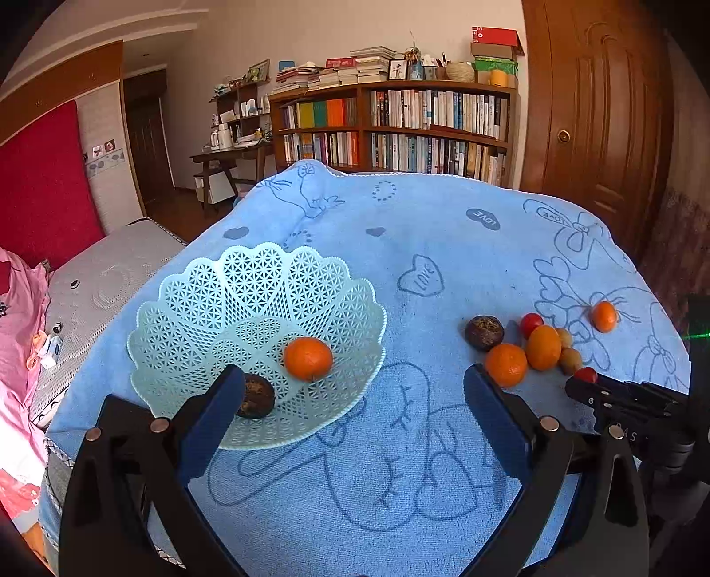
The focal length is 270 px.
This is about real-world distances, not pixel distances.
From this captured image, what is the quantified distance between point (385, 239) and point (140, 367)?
34.3 centimetres

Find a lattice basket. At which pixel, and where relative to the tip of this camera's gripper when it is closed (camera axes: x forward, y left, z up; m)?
(187, 311), offset (0.107, 0.165, 0.015)

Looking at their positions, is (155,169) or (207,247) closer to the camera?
(207,247)

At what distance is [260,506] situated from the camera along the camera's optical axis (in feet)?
0.438

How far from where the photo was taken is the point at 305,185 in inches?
17.44

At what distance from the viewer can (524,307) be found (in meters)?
0.278

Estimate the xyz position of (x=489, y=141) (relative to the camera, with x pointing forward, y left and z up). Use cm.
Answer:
(99.2, -62.1, 67.7)

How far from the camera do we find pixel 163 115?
3439mm

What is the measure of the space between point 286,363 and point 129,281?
4.238 ft

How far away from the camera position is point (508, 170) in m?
1.014

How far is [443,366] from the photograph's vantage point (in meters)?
0.228

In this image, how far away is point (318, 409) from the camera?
177mm

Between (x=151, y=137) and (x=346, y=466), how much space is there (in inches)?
233.52

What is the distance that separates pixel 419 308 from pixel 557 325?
17.2 centimetres

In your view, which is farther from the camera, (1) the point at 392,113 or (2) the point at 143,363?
(1) the point at 392,113

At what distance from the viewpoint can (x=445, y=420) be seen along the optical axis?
0.187 metres

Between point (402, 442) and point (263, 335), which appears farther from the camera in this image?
point (263, 335)

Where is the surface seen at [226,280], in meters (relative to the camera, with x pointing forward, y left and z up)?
(0.272, 0.135, 0.011)
